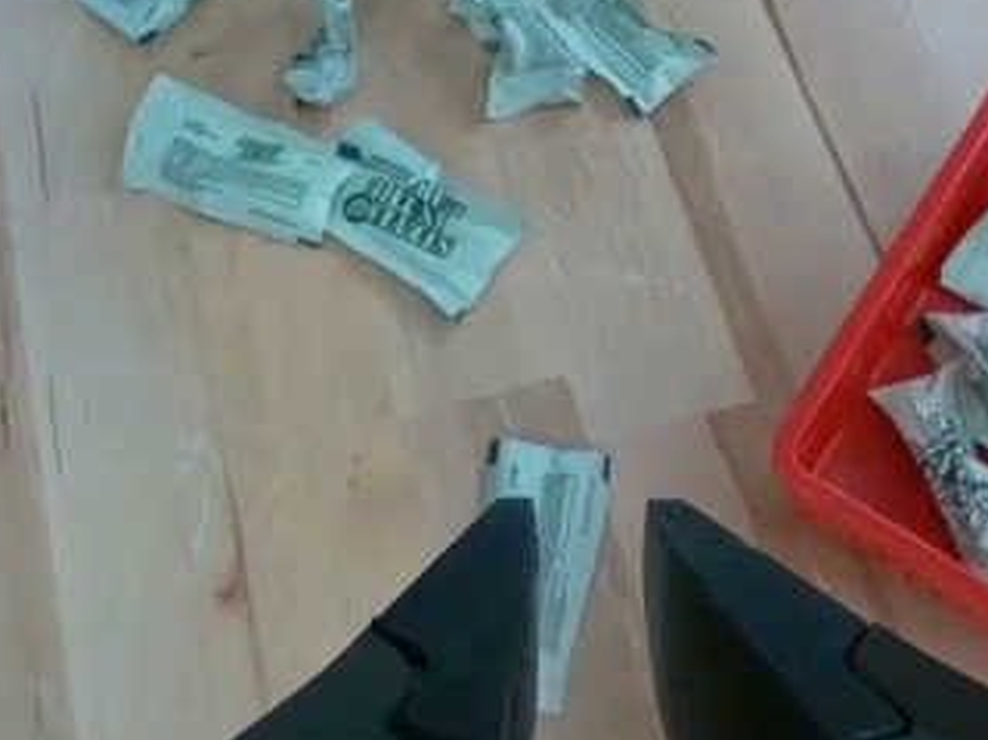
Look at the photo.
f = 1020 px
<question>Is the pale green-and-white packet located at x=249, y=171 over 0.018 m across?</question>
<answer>Yes.</answer>
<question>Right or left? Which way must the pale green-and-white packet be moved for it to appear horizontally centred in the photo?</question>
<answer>right</answer>
